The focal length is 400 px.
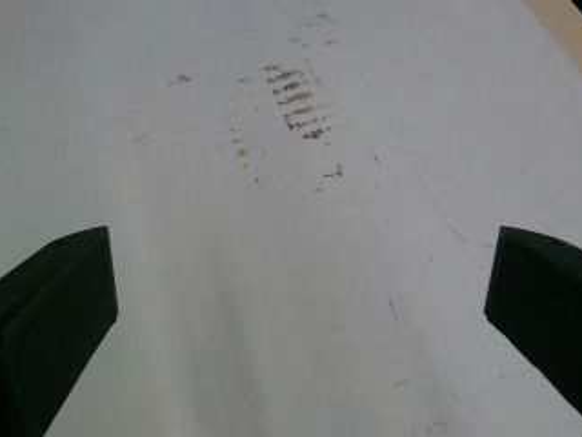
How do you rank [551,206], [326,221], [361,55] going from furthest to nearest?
[361,55]
[551,206]
[326,221]

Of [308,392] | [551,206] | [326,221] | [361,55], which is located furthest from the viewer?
[361,55]

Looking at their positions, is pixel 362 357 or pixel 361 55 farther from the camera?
pixel 361 55

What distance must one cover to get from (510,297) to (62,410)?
0.659 ft

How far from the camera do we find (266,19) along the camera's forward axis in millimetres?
321

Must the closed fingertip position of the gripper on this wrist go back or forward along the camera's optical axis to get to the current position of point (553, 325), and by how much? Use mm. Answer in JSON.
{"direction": "back", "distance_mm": 31}

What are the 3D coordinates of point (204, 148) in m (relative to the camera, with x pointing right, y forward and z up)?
(-0.058, 0.261, 0.047)

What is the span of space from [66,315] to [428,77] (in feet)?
1.07

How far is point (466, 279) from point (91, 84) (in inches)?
11.12

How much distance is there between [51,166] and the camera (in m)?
0.24

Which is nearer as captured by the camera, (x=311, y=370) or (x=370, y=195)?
(x=311, y=370)

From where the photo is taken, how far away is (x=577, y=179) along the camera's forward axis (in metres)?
0.31

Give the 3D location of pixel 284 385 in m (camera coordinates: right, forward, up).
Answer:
(-0.004, 0.212, -0.089)

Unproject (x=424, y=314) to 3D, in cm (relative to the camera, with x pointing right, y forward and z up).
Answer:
(8.0, 24.4, -5.8)

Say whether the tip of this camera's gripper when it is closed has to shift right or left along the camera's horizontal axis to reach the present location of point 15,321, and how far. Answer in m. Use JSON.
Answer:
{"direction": "left", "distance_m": 0.043}

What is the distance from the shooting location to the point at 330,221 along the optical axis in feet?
0.84

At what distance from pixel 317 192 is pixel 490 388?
15.3 centimetres

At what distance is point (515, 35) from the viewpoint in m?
0.37

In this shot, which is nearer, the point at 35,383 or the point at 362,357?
the point at 35,383

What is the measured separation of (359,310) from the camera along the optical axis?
0.24 metres

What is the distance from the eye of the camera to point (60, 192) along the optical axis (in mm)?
230

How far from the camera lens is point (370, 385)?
0.22 metres

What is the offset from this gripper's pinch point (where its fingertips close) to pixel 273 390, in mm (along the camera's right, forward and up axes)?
(-11, 97, -85)

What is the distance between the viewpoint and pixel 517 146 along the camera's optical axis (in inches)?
12.36

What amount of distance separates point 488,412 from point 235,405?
14.1cm

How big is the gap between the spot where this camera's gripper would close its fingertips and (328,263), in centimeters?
13.6

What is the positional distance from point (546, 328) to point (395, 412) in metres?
0.16
